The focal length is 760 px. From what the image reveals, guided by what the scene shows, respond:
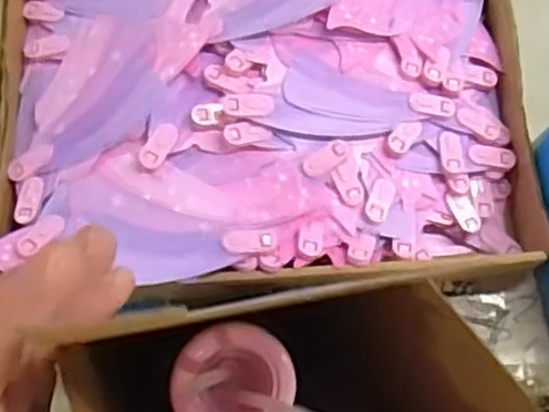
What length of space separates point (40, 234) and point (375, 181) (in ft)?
0.782

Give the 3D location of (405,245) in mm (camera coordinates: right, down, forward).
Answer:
(94, 28, 539)

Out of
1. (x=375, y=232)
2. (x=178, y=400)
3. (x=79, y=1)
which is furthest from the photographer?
(x=79, y=1)

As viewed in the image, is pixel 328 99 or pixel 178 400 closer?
pixel 178 400

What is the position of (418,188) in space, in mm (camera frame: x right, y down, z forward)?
(106, -13, 554)

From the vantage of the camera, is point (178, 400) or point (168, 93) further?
point (168, 93)

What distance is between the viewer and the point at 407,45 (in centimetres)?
57.7

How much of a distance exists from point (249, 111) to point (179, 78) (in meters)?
0.060

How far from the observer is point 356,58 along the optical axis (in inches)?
22.52

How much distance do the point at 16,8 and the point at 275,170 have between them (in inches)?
9.94

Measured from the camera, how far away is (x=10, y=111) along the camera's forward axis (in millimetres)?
580

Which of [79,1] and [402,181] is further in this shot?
[79,1]

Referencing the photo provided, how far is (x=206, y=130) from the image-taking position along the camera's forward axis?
550 mm

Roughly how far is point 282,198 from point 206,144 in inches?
2.74

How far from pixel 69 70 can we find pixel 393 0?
25.5 cm

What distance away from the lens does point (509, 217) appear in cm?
58.8

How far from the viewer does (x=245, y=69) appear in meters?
0.561

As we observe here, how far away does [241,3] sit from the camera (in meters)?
0.574

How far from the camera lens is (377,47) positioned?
577mm

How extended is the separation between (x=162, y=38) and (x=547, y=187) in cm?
30.3

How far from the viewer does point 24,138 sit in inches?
22.98

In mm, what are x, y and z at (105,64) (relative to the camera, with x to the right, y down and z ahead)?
(-127, -107, 579)

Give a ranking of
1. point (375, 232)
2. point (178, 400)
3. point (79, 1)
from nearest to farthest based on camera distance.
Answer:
point (178, 400)
point (375, 232)
point (79, 1)
